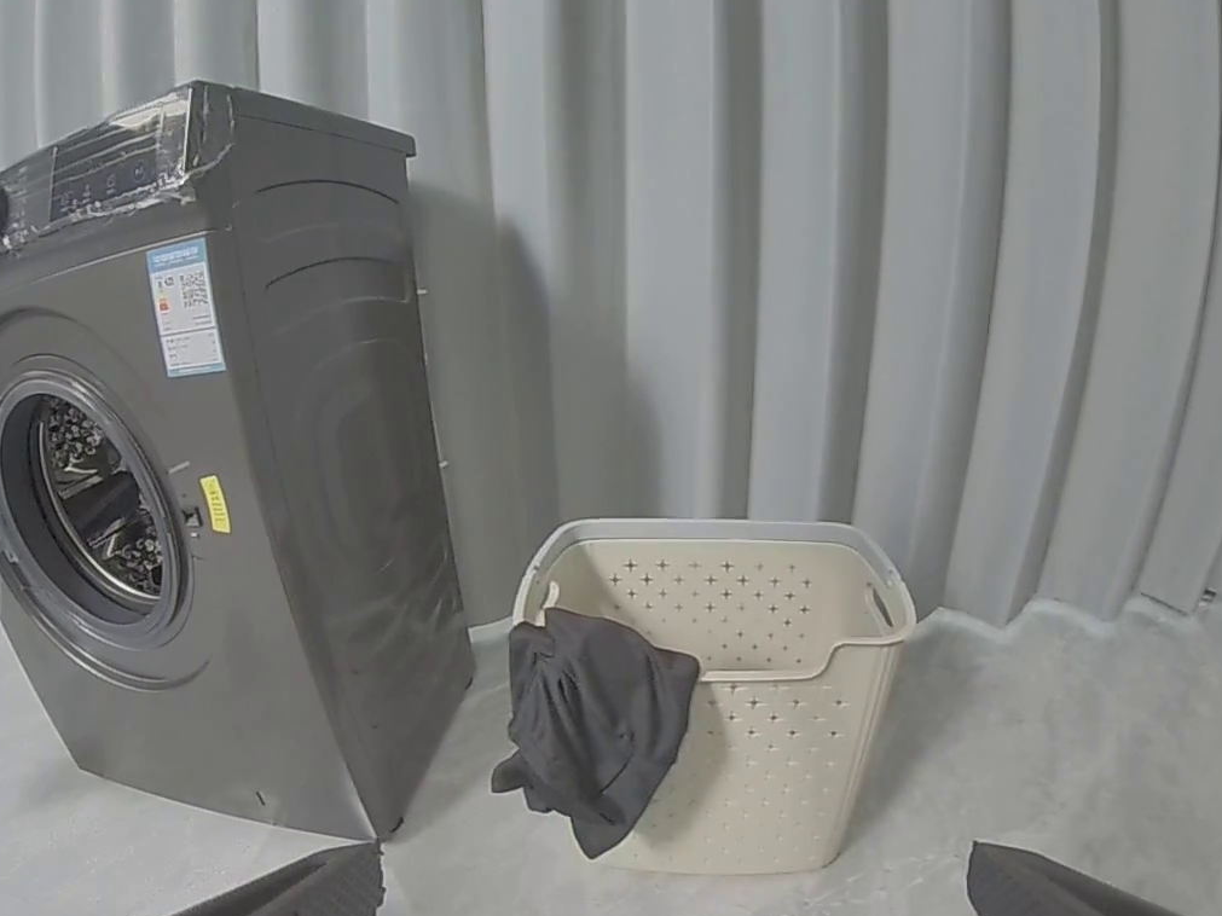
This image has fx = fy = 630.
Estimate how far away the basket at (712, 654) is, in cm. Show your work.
Physical span ≈ 42.1 cm
Edge pixels: (708, 873), (716, 521)
Apparent span = √((716 - 708)² + (873 - 521)²) = 352 px
Depth = focal length × physical span / apparent span = 630 × 42.1 / 352 = 75.3 cm
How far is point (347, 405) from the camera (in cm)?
63.0
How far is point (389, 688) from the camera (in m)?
0.74
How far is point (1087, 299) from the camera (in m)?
0.86
